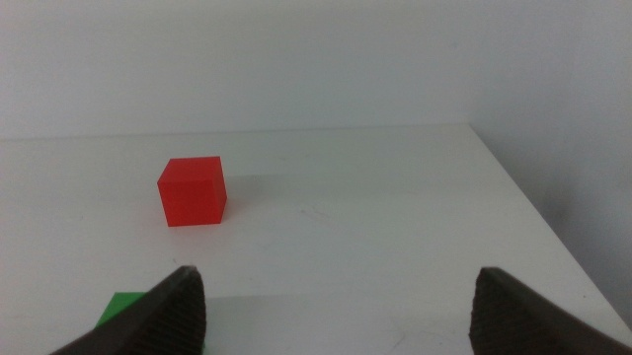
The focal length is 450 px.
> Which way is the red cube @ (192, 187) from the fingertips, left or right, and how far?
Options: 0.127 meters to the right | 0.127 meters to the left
0.127 meters to the left
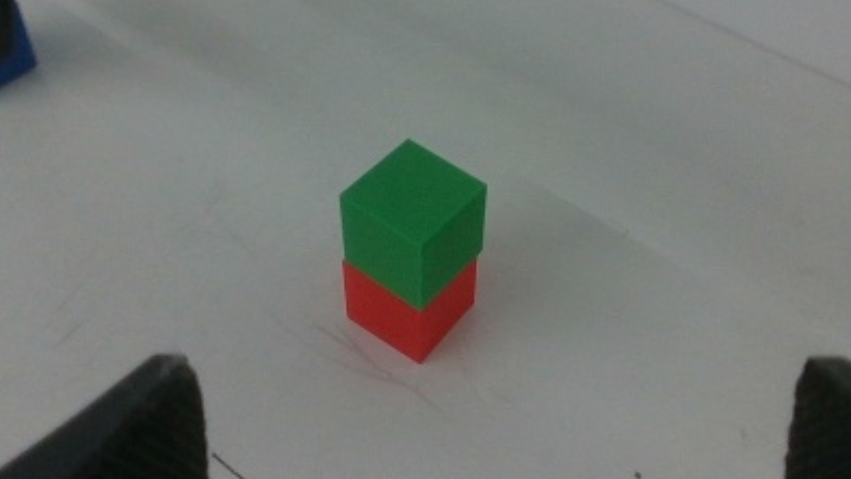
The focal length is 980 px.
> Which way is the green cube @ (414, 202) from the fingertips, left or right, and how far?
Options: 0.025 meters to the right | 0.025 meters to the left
0.025 meters to the left
